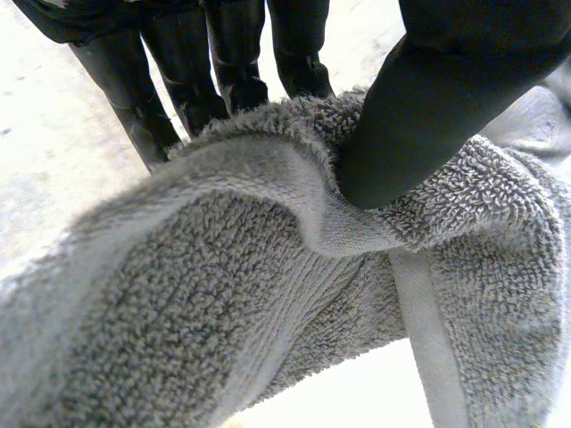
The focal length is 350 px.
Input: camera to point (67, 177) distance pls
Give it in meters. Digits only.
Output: 0.582
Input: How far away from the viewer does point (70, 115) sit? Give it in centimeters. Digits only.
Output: 59.1
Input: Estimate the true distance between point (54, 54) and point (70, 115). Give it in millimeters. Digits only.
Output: 104
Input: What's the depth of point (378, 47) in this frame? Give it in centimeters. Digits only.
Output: 95.0
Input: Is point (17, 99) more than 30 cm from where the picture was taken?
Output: Yes.
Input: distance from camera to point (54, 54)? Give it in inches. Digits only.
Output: 23.0
